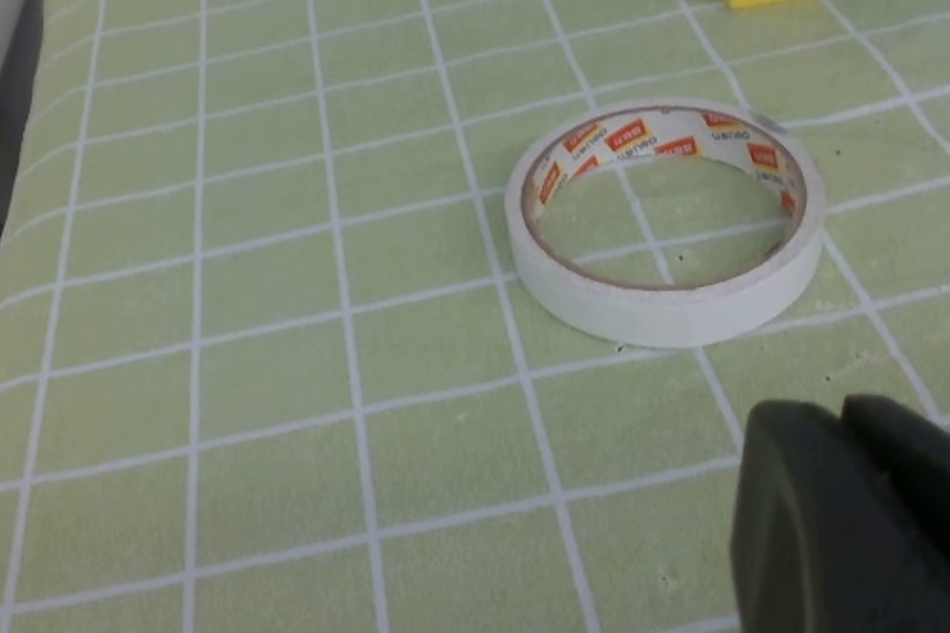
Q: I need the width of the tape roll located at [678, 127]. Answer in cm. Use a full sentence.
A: Side to side, the width of the tape roll located at [678, 127] is about 9.3 cm.
